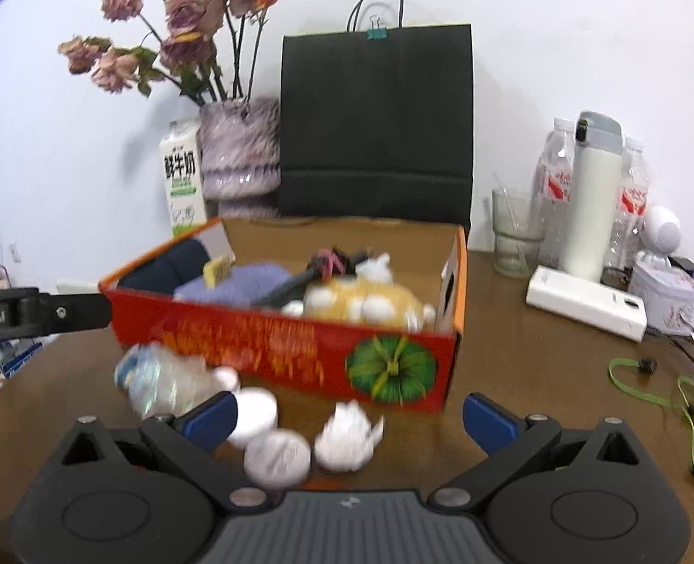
### Which is the far one, point <473, 253> or point <454, 137>?
Point <473, 253>.

### How far is point <217, 177> from where the picture was taken, in m?
About 0.47 m.

### I'm wondering how far point <473, 253> is from point <454, 137>. (Unit: m)
About 0.21 m.

### the depth at point <612, 384>, in m?
About 0.23 m.

### Work out how much farther point <561, 267> lies from the camera than point <192, 546> does. (Unit: m)
About 0.35 m.

### How far does the camera sit from point <613, 160>, in m?
About 0.30 m.

